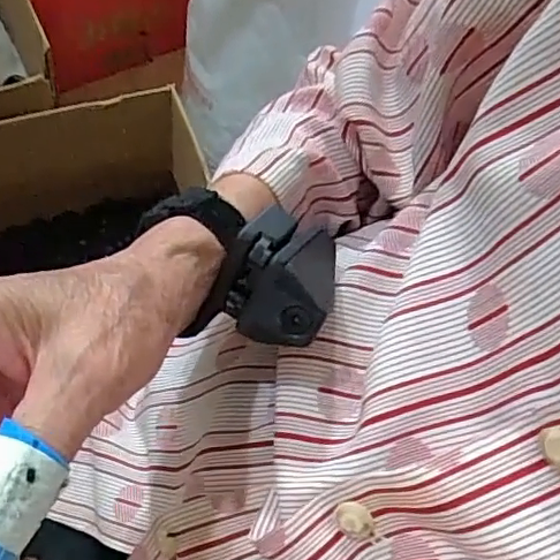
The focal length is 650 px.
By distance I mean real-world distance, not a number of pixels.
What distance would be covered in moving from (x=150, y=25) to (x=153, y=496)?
90.8cm

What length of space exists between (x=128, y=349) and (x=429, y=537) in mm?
121

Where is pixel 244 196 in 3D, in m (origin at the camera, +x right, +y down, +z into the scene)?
(-0.016, -0.033, 0.276)

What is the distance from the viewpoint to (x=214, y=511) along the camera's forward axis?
0.874ft

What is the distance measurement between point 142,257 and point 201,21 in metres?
0.676

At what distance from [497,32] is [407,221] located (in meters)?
0.073

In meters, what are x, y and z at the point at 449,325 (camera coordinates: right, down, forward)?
(0.059, 0.018, 0.241)

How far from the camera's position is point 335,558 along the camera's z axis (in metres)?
0.230

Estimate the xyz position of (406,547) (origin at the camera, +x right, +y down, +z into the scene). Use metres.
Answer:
(0.043, 0.094, 0.221)

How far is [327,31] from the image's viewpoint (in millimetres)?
765

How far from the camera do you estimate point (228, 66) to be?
2.702 feet

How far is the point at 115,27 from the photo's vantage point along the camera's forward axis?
3.386 feet

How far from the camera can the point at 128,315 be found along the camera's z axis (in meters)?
0.197

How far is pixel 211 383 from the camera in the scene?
310 mm

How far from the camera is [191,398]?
315 mm

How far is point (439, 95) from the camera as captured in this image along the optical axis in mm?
280
